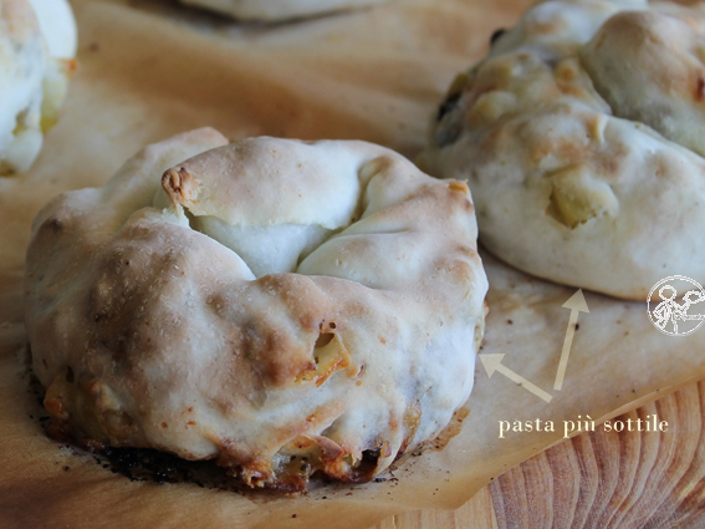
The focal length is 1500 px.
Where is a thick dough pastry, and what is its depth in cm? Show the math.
Pixel: (256, 305)
Edges: (29, 305), (480, 305)
Apparent size = 480 - 29 = 451 px
Real size ≈ 10.0 cm
Depth = focal length * real size / apparent size = 1500 * 10.0 / 451 = 33.3 cm
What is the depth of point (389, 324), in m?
0.327
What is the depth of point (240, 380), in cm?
31.8
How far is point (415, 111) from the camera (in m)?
0.456
